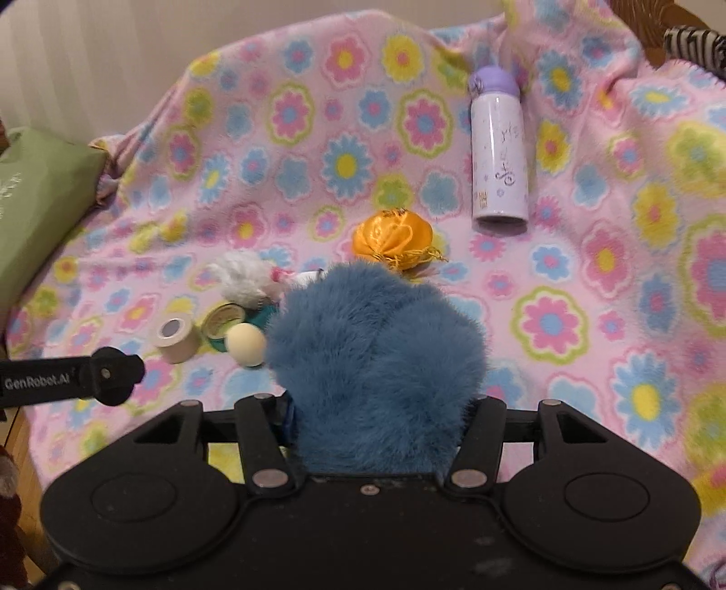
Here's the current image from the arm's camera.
<question>which one closer to camera, the blue furry toy at pixel (381, 363) or the spot at pixel (187, 309)?</question>
<answer>The blue furry toy at pixel (381, 363) is closest.</answer>
<question>What's the depth to the spot at pixel (581, 381)? A rough figure will do.</question>
<answer>About 204 mm.</answer>
<question>Find which of the spot at pixel (525, 199) and the spot at pixel (271, 177) lies farther from the camera.</question>
<answer>The spot at pixel (271, 177) sits farther back.</answer>
<question>does the spot at pixel (392, 67) sit further than 520 mm away from the lens
(Y/N)</question>
<answer>N</answer>
<question>the depth at the spot at pixel (458, 398)? A rough figure will do.</question>
<answer>Roughly 93 mm.</answer>
<question>What's the distance from my viewpoint to the spot at pixel (523, 345)? A rough figure will do.</question>
<answer>Close to 241 mm.</answer>
<question>If you stretched a string from the blue furry toy at pixel (381, 363) straight to the spot at pixel (581, 381), how long would it be? A rough figure will do.</question>
<answer>Around 184 mm.</answer>
<question>What is the direct line distance between the spot at pixel (271, 177) and the spot at pixel (392, 67)? A rough figure will do.</question>
<answer>roughly 203 mm</answer>
